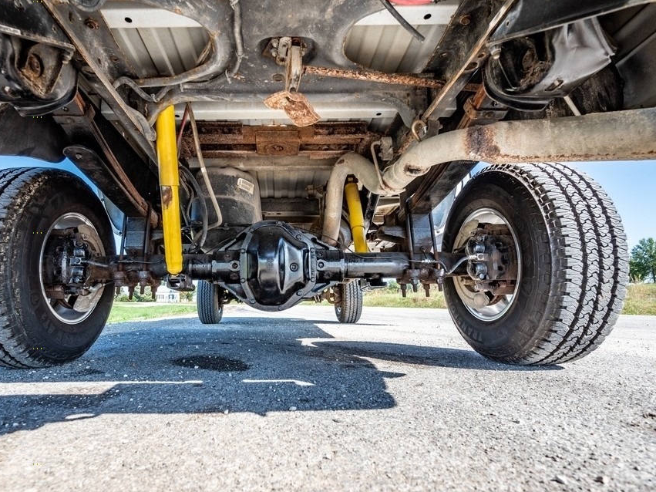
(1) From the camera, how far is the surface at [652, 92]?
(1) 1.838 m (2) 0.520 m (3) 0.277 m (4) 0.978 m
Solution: (4) 0.978 m
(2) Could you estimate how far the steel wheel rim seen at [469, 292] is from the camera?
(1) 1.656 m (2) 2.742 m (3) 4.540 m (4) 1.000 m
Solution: (1) 1.656 m
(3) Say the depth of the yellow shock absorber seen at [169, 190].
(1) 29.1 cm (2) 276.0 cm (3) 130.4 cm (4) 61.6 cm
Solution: (3) 130.4 cm
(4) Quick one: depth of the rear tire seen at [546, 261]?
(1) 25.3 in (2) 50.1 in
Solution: (2) 50.1 in
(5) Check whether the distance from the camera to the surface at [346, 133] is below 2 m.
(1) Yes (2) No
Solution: (1) Yes
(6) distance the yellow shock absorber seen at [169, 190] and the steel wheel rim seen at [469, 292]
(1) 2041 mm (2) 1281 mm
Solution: (2) 1281 mm
